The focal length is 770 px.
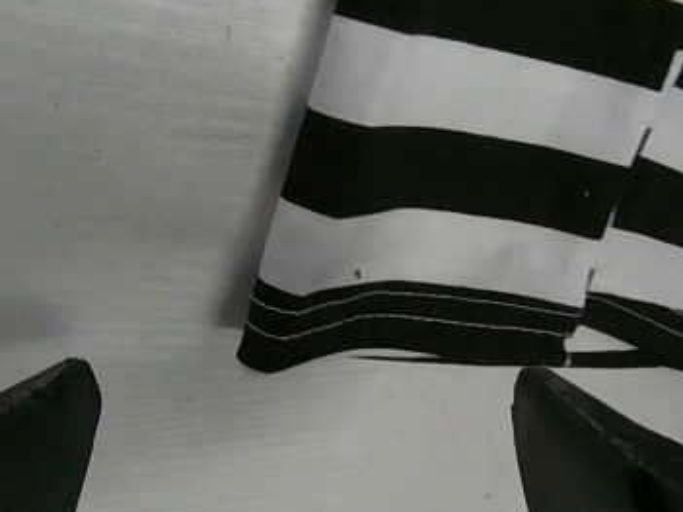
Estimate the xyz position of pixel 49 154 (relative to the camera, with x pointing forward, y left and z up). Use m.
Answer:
(0.141, 0.054, 0.019)

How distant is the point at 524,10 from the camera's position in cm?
16.6

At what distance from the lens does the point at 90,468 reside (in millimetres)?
182

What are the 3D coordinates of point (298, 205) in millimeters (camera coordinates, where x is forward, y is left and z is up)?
(164, 9, 11)

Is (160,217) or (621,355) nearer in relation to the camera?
(160,217)

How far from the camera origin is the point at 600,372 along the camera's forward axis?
0.248 metres

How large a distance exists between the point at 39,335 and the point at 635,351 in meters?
0.183

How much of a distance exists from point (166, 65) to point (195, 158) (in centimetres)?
2.0

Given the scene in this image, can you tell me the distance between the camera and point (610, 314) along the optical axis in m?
0.231

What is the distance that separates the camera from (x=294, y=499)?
21.8cm

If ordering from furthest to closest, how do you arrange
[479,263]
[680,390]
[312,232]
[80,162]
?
[680,390] > [479,263] > [312,232] > [80,162]

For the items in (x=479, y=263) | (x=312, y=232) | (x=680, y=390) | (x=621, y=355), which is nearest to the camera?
(x=312, y=232)

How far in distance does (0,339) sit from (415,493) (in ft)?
0.459

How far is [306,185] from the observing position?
162 millimetres

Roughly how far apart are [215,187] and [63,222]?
0.031 meters

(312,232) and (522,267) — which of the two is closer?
(312,232)

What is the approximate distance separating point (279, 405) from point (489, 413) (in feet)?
0.241

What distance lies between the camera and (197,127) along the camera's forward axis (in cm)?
15.1

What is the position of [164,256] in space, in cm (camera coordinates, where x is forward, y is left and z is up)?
(16.1, 3.7, 0.0)

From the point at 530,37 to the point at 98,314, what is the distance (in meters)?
0.111

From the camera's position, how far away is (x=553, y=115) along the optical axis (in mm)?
185

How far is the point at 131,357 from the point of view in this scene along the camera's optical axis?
170mm

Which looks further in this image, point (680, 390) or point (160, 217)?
point (680, 390)
